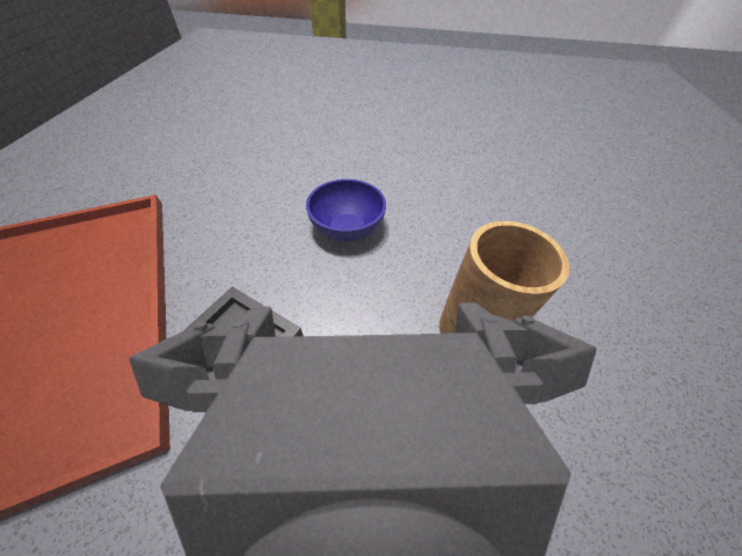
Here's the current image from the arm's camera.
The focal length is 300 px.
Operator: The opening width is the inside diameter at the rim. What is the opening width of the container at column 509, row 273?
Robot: around 0.052 metres
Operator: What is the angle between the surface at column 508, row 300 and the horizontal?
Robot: around 90 degrees
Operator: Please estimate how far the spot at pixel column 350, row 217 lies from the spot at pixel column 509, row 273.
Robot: around 0.190 metres
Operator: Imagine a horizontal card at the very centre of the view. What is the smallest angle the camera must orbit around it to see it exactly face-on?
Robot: around 37 degrees
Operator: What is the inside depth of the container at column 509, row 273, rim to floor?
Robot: around 0.097 metres
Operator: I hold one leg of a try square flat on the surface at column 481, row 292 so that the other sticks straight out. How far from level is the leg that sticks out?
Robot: around 0 degrees
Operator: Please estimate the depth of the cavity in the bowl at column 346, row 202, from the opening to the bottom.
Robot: around 0.032 metres
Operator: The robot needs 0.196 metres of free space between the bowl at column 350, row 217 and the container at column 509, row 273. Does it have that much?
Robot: no
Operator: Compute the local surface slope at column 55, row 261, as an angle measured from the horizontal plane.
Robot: around 0 degrees
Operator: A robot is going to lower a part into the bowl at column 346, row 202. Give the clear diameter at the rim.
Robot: around 0.079 metres
